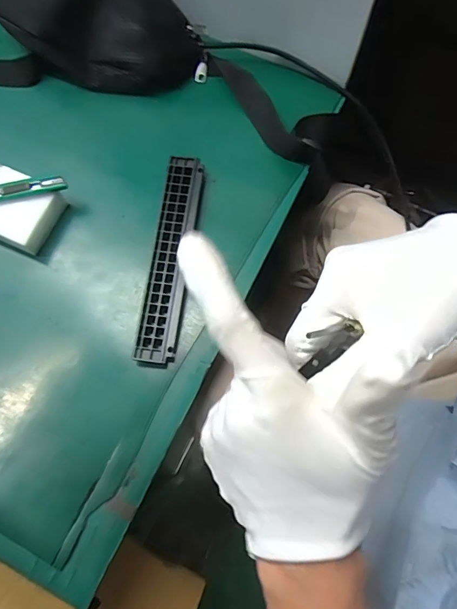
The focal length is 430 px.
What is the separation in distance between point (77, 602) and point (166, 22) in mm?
606

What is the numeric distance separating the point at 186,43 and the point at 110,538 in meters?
0.540

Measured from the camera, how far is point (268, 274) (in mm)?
686

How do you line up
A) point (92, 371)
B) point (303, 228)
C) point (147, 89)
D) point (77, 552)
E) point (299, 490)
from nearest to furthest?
point (299, 490)
point (77, 552)
point (92, 371)
point (147, 89)
point (303, 228)

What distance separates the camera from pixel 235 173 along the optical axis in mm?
487

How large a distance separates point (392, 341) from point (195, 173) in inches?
13.57

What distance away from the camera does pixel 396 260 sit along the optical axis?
0.217 meters

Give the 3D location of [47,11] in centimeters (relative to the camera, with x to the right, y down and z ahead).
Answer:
(-20.0, -32.3, 47.7)

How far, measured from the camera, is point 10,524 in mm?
398

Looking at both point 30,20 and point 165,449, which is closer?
point 165,449

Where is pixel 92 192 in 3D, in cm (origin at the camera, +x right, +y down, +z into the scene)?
(-15.9, -13.2, 50.3)

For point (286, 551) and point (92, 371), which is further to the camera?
point (92, 371)

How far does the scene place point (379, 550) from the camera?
0.969 ft

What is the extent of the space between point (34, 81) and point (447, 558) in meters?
0.641

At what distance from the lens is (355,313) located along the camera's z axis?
0.208 meters

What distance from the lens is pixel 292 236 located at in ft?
2.080

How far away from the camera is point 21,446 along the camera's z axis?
41.5 centimetres

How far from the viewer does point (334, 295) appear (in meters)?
0.218

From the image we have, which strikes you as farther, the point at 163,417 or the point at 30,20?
the point at 30,20

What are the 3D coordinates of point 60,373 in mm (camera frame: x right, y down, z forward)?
(-175, 71, 441)

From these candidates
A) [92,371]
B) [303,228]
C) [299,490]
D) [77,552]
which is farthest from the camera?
[303,228]

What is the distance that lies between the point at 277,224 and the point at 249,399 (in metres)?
0.330

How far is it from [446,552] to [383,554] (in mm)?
41
